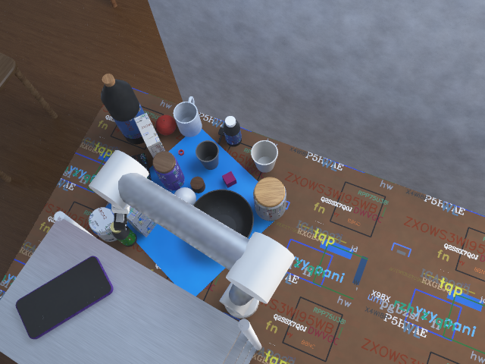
### Tell me the distance from the camera to the bottle at x=122, y=107. In feet, please. Round it. Number only.
5

### So how far away from us is pixel x=178, y=184 in this picture, in feet? Round it. Number only.
5

### How far apart, point to point, are the mug at x=186, y=115 and the bottle at x=122, y=107, in feet? Round it. Number only.
1

### How far back from the lens is pixel x=171, y=203, in feet? Round it. Number only.
3

### Which is more close to camera, the jar at x=270, y=199 or the mug at x=186, y=115?
jar

### How far does the jar at x=270, y=199 sit from pixel x=110, y=174, in feet? Round it. Number only.
2

### I need to know: is the box at x=149, y=134 over 2.3 feet from the camera? (Y/N)
Y.

### Could you estimate how far pixel x=261, y=196 is from the camera, in feet? Round it. Number only.
5

